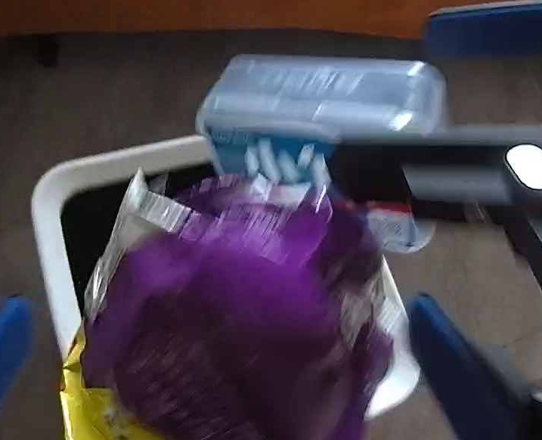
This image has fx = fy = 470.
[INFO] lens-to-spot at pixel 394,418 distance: 56.0 centimetres
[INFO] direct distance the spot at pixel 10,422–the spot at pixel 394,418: 46.7 centimetres
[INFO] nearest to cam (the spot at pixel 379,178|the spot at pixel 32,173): The spot at pixel 379,178
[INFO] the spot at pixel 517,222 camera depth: 7.3 centimetres
